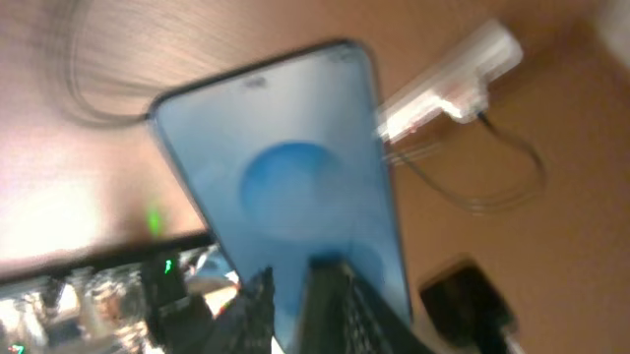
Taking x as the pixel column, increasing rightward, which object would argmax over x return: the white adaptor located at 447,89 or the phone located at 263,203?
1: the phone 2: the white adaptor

2

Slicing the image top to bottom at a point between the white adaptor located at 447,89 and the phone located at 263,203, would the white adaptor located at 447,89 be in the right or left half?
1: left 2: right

2

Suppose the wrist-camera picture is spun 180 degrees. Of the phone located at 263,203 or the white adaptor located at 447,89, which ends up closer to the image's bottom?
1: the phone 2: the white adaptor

2

